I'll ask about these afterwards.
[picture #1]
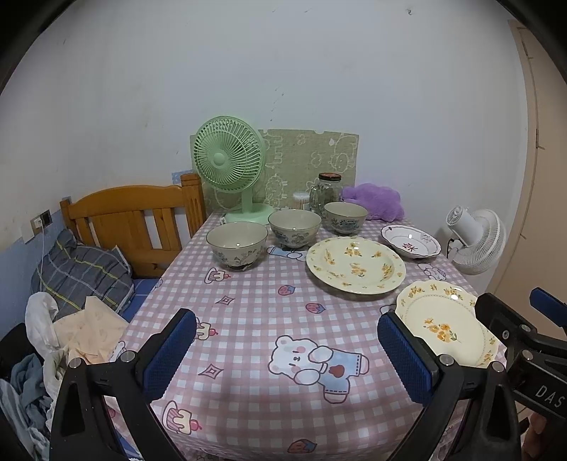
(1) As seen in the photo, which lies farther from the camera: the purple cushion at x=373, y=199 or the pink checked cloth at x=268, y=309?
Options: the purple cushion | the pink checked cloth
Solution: the purple cushion
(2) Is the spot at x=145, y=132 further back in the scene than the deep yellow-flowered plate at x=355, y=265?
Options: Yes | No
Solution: Yes
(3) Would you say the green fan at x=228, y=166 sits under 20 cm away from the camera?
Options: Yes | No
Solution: No
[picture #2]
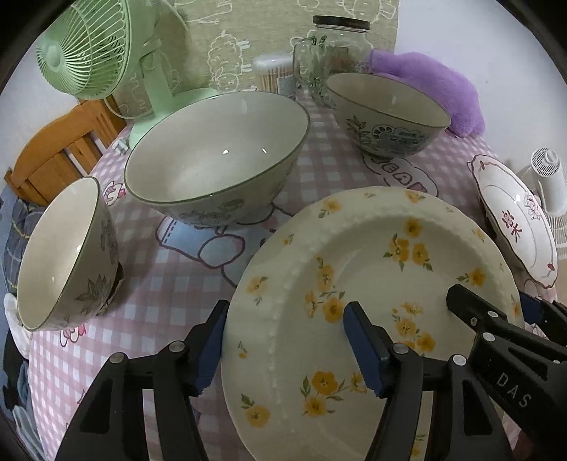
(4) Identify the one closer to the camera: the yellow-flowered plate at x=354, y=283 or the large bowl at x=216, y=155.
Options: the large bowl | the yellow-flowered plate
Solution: the yellow-flowered plate
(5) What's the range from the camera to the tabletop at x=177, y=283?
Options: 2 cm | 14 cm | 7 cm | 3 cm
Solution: 14 cm
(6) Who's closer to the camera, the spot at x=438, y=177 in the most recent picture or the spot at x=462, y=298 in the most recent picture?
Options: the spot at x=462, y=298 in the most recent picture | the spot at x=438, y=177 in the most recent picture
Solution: the spot at x=462, y=298 in the most recent picture
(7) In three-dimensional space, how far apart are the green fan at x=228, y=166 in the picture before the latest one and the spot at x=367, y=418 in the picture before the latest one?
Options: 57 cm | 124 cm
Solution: 57 cm
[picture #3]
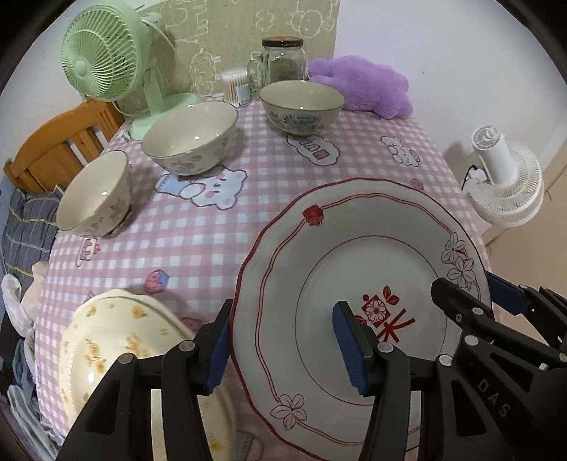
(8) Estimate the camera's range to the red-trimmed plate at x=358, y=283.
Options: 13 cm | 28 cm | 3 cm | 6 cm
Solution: 13 cm
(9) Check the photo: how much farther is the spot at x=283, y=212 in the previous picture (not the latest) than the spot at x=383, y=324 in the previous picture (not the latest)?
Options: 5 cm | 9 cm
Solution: 5 cm
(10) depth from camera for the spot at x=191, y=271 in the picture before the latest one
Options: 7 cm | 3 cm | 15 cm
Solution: 15 cm
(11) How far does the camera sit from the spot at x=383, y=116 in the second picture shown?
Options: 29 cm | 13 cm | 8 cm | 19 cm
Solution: 13 cm
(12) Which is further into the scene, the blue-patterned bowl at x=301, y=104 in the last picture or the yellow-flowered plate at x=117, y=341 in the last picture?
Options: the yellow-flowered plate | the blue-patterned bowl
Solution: the blue-patterned bowl
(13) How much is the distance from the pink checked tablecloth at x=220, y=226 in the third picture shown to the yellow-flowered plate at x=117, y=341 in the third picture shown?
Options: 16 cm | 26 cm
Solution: 16 cm
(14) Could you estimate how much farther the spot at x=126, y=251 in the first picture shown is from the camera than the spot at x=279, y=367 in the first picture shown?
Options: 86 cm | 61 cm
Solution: 61 cm
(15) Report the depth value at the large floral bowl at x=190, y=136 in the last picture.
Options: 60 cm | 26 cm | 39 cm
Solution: 26 cm
